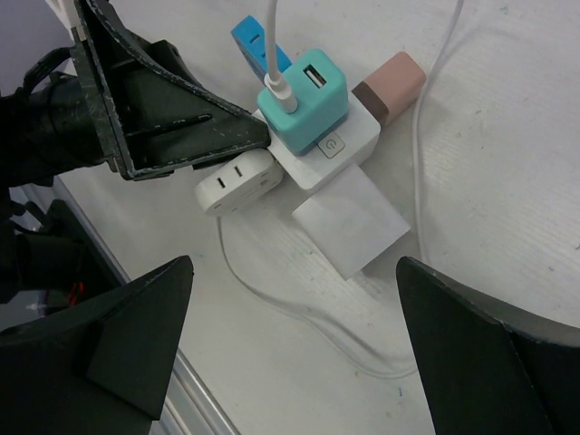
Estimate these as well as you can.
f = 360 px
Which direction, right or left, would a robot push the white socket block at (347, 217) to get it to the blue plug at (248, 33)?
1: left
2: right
1
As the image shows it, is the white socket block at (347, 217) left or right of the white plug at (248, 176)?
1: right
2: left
1
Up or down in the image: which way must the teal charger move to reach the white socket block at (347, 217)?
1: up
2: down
2
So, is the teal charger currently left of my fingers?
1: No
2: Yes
1
